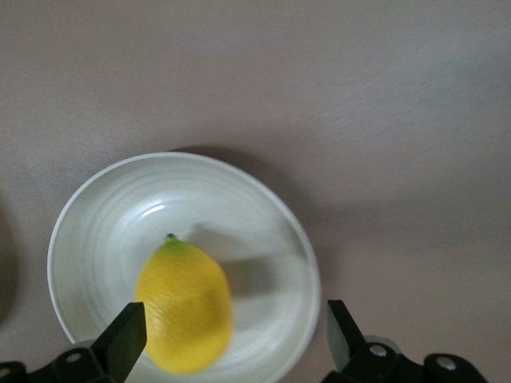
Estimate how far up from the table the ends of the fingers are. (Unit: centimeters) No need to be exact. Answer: Approximately 7 cm
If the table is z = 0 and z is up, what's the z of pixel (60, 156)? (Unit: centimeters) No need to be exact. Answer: Approximately 0 cm
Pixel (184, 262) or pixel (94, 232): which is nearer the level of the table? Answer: Pixel (94, 232)
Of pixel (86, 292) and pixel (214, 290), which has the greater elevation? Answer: Pixel (214, 290)
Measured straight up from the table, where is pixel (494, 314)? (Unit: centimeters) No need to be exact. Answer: Approximately 0 cm
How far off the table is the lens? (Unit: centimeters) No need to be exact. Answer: Approximately 22 cm
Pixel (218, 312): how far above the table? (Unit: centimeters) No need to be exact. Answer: Approximately 5 cm
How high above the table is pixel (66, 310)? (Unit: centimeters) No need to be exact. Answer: Approximately 3 cm
